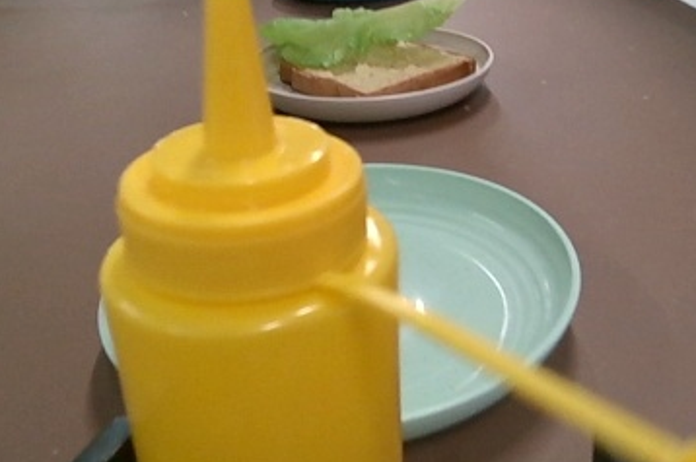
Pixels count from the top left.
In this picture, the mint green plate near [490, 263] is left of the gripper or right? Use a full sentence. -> The lateral correction needed for the mint green plate near [490, 263] is to the right.
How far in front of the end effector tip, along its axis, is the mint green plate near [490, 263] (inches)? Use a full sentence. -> The approach depth from the fingertips to the mint green plate near [490, 263] is about 7.3in.
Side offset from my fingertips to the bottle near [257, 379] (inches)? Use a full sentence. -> I need to move sideways to line up with the bottle near [257, 379], and the move is 0.5in left.
